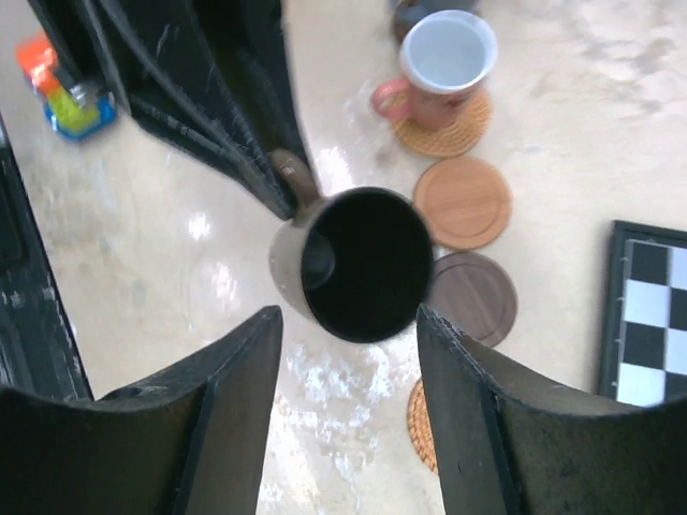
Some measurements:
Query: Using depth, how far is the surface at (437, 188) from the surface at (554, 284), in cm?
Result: 13.7 centimetres
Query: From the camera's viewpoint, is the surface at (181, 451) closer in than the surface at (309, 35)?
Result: yes
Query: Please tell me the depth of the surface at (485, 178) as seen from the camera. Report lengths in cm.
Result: 39.4 centimetres
